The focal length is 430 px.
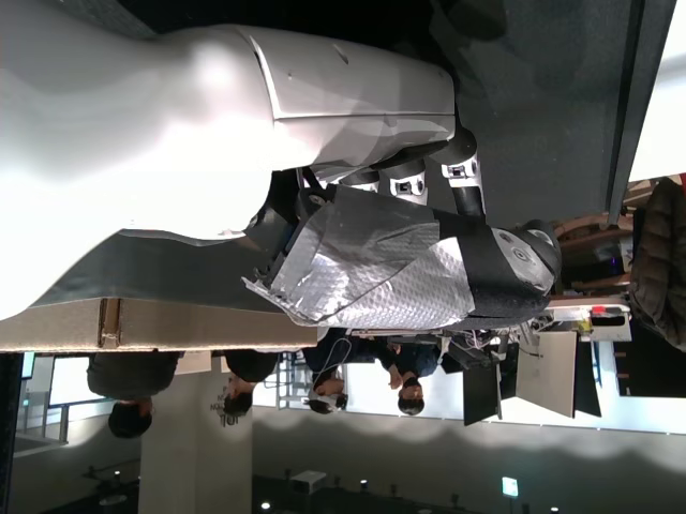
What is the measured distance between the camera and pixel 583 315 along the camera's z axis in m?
1.515
